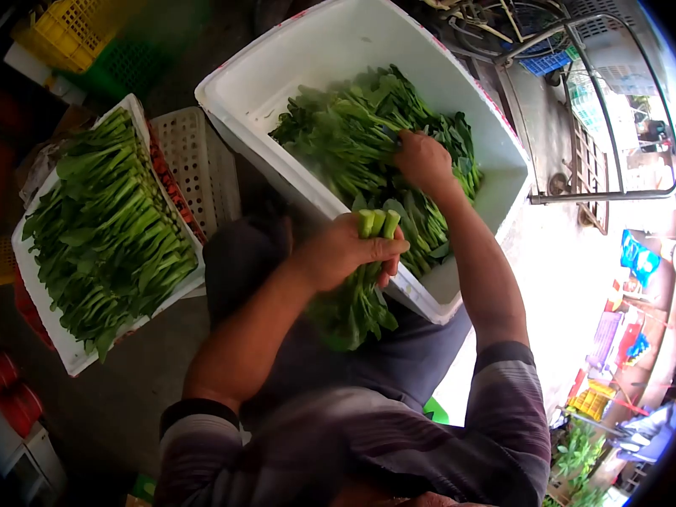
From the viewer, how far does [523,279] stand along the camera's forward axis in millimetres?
1250

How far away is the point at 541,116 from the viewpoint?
1.051m

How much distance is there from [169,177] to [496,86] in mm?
1111

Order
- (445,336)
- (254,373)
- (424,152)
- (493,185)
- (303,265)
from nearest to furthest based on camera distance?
1. (303,265)
2. (254,373)
3. (424,152)
4. (445,336)
5. (493,185)

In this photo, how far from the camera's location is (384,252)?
276 millimetres

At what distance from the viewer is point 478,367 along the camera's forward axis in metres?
0.287

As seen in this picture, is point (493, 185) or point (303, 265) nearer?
point (303, 265)

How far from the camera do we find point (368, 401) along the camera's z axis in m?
0.348

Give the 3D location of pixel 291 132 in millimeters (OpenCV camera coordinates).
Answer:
(-97, -255, 499)

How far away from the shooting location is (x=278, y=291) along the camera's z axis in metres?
0.295

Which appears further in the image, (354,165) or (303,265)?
(354,165)

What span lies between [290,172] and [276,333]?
0.218m

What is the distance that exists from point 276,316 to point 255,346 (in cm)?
5.3

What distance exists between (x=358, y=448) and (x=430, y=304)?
26.3cm

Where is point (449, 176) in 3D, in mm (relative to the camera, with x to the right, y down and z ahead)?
(169, -115, 353)

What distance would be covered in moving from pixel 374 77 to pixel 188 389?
2.349 ft

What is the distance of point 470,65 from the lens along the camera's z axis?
2.194ft

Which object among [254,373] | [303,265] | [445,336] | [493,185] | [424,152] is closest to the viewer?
[303,265]

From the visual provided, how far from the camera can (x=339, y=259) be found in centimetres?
27.4

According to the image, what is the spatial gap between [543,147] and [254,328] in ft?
5.663

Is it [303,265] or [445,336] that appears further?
[445,336]

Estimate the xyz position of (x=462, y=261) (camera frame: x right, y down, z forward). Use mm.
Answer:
(186, 13, 355)

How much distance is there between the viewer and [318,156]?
452mm
